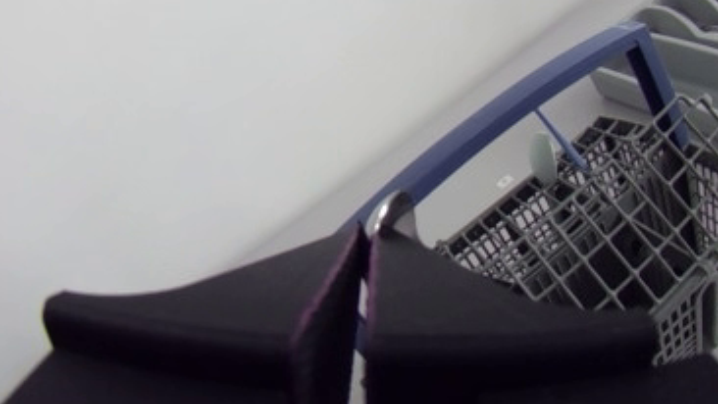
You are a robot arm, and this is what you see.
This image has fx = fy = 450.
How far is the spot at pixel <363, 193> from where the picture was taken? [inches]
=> 27.0in.
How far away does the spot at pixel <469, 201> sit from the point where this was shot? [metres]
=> 0.518m.
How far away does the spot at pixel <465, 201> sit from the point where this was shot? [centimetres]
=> 52.2cm.
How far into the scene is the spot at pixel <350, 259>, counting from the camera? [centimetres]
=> 9.0cm.
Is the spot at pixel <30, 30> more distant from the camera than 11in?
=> Yes.
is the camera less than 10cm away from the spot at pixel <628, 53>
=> No.
